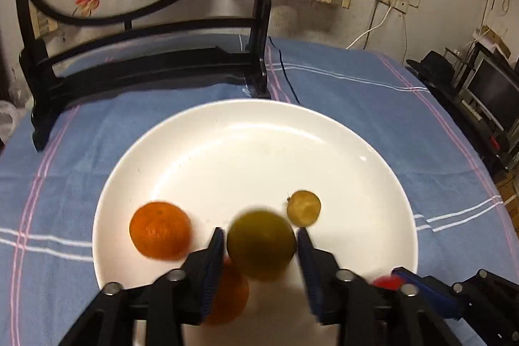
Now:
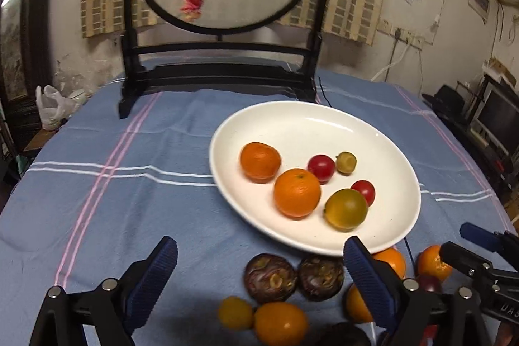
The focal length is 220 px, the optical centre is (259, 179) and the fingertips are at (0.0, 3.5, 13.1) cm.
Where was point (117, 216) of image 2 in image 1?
[33, 307]
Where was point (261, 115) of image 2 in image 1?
[180, 132]
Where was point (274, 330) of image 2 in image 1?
out of view
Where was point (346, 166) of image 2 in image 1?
[302, 219]
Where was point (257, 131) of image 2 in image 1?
[174, 160]
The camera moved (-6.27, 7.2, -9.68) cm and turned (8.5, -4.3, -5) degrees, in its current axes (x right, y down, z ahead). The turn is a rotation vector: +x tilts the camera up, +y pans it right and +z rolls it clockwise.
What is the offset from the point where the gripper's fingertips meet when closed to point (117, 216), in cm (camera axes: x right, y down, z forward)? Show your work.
Match in image 1: (33, 307)
Lens distortion: too large to triangulate
Depth by eye ≈ 18.8 cm
Right of the camera ≈ -14.5 cm
Down from the camera ≈ 3.7 cm
Offset = (right, down, depth) - fingertips = (-14.5, 3.7, 18.8) - (0.0, 3.5, 13.1) = (-14.5, 0.2, 5.7) cm
Would closing now pinch that exact spot? no
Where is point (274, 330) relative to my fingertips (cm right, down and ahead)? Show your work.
Match in image 1: out of view, so can't triangulate
Depth by eye ≈ 11.8 cm
Right of the camera ≈ 0.9 cm
Down from the camera ≈ 9.8 cm
Offset = (right, down, depth) - fingertips = (0.9, 9.8, 11.8) - (0.0, 3.5, 13.1) = (0.9, 6.3, -1.3) cm
Would closing now pinch that exact spot? no
